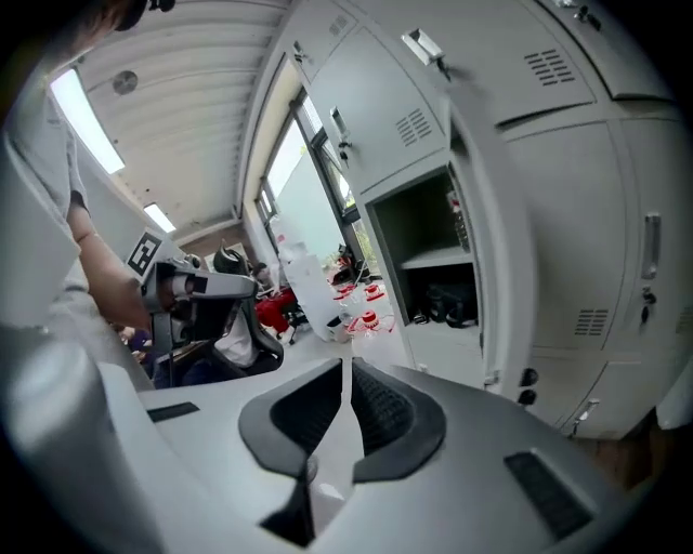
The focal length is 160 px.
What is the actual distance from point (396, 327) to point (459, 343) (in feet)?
0.96

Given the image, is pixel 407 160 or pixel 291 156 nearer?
pixel 407 160

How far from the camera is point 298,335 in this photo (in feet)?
6.46

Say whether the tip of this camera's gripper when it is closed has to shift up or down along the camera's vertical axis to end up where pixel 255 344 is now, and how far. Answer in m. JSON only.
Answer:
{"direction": "down", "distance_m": 0.319}

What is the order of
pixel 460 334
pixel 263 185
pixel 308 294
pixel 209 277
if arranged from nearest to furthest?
pixel 209 277
pixel 460 334
pixel 308 294
pixel 263 185

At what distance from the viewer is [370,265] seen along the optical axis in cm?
160.9

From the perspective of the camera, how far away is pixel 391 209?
0.50 meters

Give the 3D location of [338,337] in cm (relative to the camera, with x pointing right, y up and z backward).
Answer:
(-8.5, -54.0, -146.1)

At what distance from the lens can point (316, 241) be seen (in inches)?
87.56

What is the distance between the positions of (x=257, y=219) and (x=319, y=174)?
2.81 metres

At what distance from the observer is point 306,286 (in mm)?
1496

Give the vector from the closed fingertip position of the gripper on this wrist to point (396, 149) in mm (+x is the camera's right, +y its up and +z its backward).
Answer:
(116, 338, -193)

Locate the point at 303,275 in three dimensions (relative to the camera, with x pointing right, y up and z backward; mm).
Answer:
(-403, 30, -1475)

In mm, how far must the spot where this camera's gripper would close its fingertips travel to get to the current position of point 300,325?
2341

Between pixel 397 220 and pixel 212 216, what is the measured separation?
16.516ft

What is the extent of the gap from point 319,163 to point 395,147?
149.7 centimetres

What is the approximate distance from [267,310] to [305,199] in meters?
1.44

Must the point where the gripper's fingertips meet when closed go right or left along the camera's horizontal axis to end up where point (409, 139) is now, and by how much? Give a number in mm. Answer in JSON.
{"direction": "right", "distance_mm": 136}

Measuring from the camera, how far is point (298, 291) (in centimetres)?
156.0

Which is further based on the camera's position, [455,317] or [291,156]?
[291,156]

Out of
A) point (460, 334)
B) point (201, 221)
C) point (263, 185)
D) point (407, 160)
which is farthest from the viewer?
point (201, 221)

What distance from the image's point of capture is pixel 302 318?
2155mm

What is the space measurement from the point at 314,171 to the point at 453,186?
5.704ft

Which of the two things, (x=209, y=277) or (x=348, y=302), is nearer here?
(x=209, y=277)

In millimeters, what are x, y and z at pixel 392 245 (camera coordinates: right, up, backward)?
(139, 104, -493)

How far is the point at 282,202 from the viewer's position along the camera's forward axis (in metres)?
2.56

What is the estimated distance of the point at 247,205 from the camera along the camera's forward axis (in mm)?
3401
